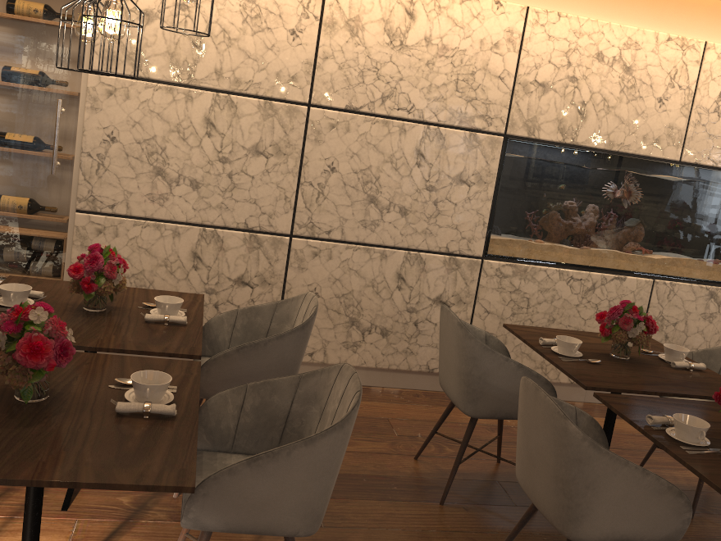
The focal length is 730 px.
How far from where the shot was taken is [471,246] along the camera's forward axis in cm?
464

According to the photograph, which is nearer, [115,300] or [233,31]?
[115,300]

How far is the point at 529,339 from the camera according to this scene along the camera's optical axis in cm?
367

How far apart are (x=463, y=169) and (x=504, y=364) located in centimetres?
164

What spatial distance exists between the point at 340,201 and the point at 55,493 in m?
2.25

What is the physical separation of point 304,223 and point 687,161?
101 inches

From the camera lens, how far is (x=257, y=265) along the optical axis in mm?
4394

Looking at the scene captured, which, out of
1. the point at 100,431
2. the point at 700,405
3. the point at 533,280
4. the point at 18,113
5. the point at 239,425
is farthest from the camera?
the point at 533,280

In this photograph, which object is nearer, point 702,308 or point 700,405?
point 700,405

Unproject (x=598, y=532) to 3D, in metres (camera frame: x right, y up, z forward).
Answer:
(0.76, -0.84, 2.39)

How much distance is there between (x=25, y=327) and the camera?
6.70 ft

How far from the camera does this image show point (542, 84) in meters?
4.49

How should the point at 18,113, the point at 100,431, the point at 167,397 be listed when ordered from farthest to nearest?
the point at 18,113 > the point at 167,397 > the point at 100,431

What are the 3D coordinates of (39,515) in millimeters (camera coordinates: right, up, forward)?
(-956, -731, 2189)

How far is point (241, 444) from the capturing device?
254 cm

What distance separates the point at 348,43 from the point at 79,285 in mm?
2151

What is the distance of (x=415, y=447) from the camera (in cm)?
394

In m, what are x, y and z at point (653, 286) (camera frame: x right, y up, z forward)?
(1.99, -0.11, 4.97)

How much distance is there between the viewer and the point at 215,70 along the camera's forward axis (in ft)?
13.4

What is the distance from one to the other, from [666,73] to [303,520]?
12.6 ft

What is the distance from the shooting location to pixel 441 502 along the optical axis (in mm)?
3376

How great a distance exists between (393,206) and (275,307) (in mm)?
1318

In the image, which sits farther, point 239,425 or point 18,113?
point 18,113
